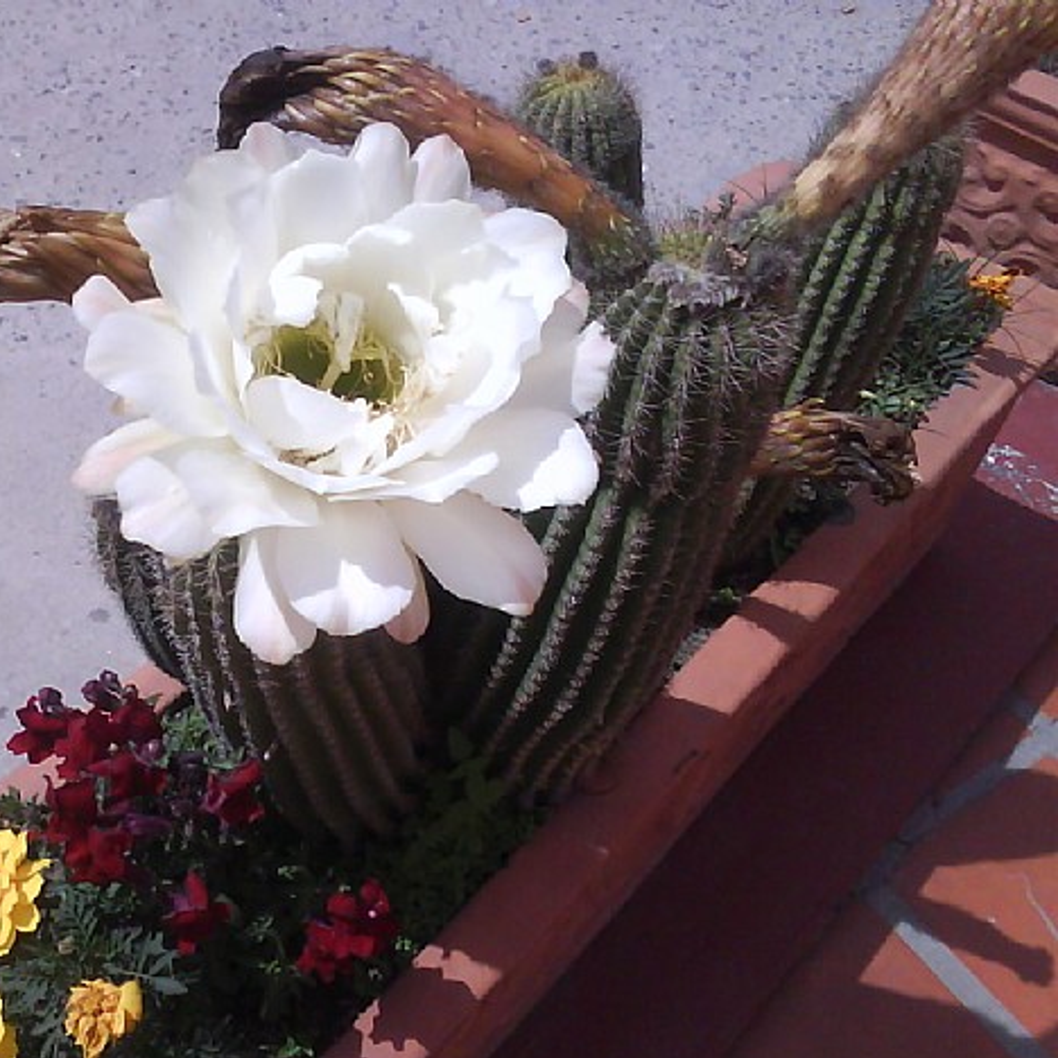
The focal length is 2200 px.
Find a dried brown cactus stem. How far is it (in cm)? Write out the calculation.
Location: (421, 116)
Endpoints: (249, 57), (647, 233)
Size in the image = sqrt((647 - 249)^2 + (233 - 57)^2) = 435 px
Physical size ≈ 14.8 cm
Depth = focal length * physical size / size in the image = 2200 * 14.8 / 435 = 74.9 cm
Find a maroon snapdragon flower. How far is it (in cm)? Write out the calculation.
Location: (84, 724)
Endpoints: (7, 742), (154, 710)
Size in the image = sqrt((154 - 7)^2 + (742 - 710)^2) = 150 px
Physical size ≈ 5.6 cm
Depth = focal length * physical size / size in the image = 2200 * 5.6 / 150 = 82.1 cm
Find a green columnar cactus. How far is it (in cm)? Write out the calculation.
Location: (622, 532)
Endpoints: (505, 772), (744, 283)
Size in the image = sqrt((744 - 505)^2 + (772 - 283)^2) = 544 px
Physical size ≈ 19.2 cm
Depth = focal length * physical size / size in the image = 2200 * 19.2 / 544 = 77.6 cm
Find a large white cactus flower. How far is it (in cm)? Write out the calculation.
Location: (344, 383)
Endpoints: (127, 220), (543, 559)
Size in the image = sqrt((543 - 127)^2 + (559 - 220)^2) = 537 px
Physical size ≈ 15.7 cm
Depth = focal length * physical size / size in the image = 2200 * 15.7 / 537 = 64.3 cm
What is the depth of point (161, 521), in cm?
63.0
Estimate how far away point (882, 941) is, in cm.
100.6
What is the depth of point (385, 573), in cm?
63.1
